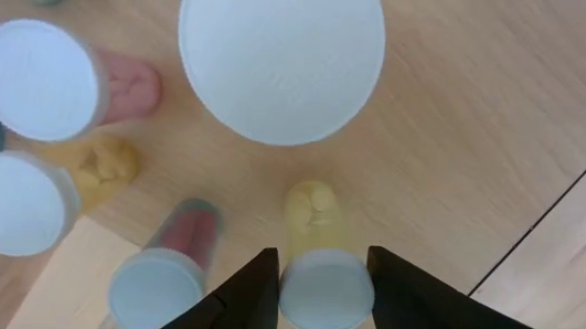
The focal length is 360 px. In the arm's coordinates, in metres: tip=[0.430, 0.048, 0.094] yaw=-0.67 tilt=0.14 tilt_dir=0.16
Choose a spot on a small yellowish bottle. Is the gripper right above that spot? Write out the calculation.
Small yellowish bottle: at (312, 215)
Going straight down, the gripper lands at: (322, 264)
Offset right in the image ≈ 0.000 m
Offset up in the image ≈ 0.010 m
Image right, in the arm's axes = (cos(yaw), sin(yaw)) = (cos(-0.67), sin(-0.67)) = (0.784, -0.621)
Image up, in the arm's axes = (-sin(yaw), cos(yaw)) = (0.621, 0.784)
Move = offset right · image right + offset up · image up = 0.000 · (0.784, -0.621) + 0.010 · (0.621, 0.784) = (0.006, 0.008) m
New position = tip + move = (0.430, 0.048) + (0.006, 0.008) = (0.436, 0.056) m
Length of the move = √(0.006² + 0.008²) = 0.010 m
Lined up (within 0.02 m)? 0.010 < 0.02, so yes
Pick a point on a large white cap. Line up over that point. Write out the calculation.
Large white cap: at (280, 61)
Going straight down, the gripper lands at: (322, 264)
Offset right in the image ≈ -0.013 m
Offset up in the image ≈ 0.056 m
Image right, in the arm's axes = (cos(yaw), sin(yaw)) = (cos(-0.67), sin(-0.67)) = (0.784, -0.621)
Image up, in the arm's axes = (-sin(yaw), cos(yaw)) = (0.621, 0.784)
Move = offset right · image right + offset up · image up = -0.013 · (0.784, -0.621) + 0.056 · (0.621, 0.784) = (0.025, 0.052) m
New position = tip + move = (0.430, 0.048) + (0.025, 0.052) = (0.455, 0.100) m
Length of the move = √(0.025² + 0.052²) = 0.058 m
Lined up before the move (within 0.02 m)? 0.058 ≥ 0.02, so no
